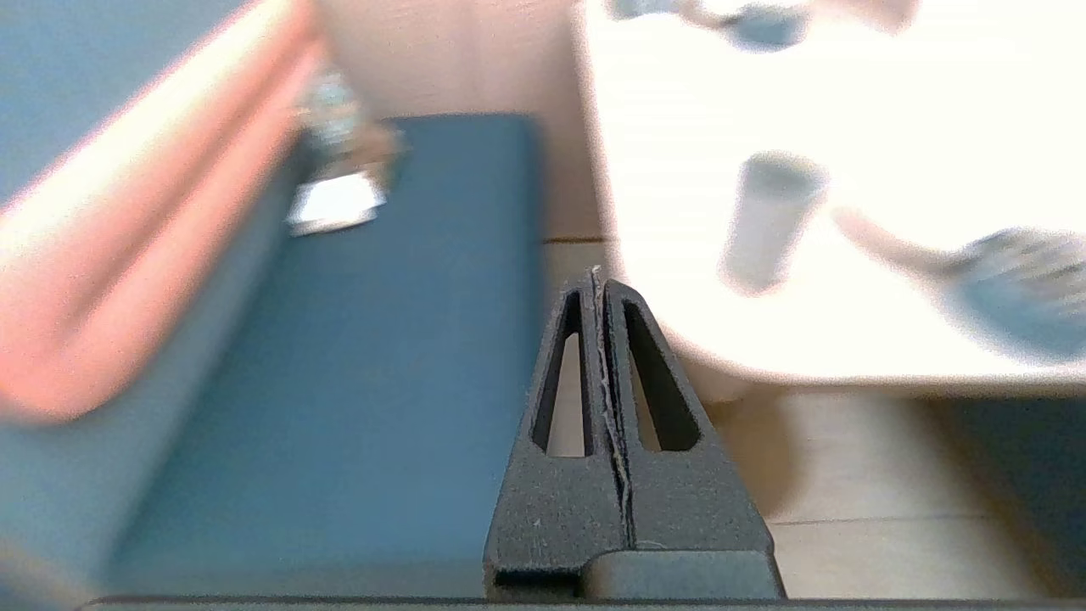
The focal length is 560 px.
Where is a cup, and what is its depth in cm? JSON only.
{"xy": [782, 179], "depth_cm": 50.8}
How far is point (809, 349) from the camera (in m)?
0.483
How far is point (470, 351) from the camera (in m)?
0.876
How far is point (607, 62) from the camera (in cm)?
99.6
